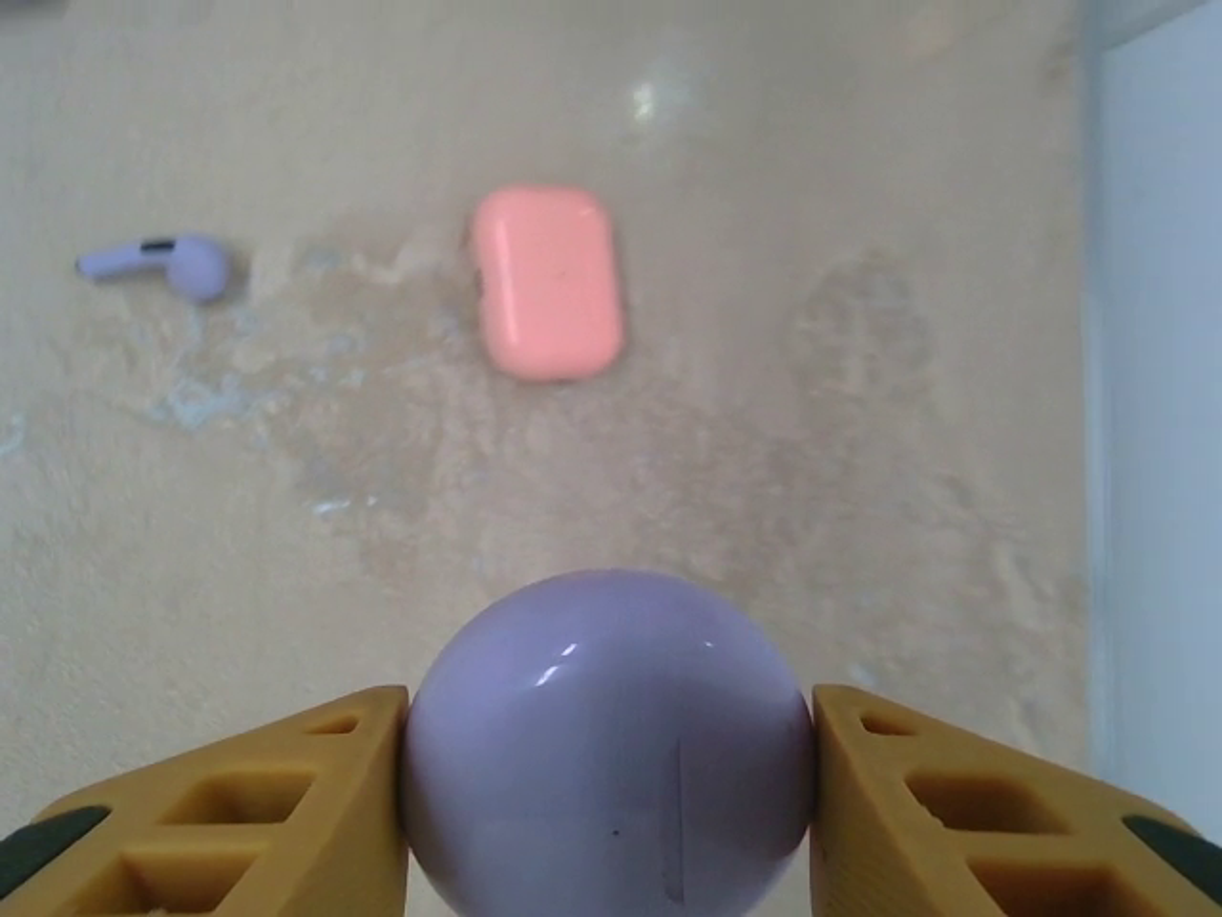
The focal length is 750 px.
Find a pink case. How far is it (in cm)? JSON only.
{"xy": [545, 253], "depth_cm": 22.6}
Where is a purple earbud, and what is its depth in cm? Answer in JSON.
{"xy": [193, 262], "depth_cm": 19.0}
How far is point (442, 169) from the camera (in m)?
0.234
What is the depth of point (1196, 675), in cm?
42.1
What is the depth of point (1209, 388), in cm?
42.7
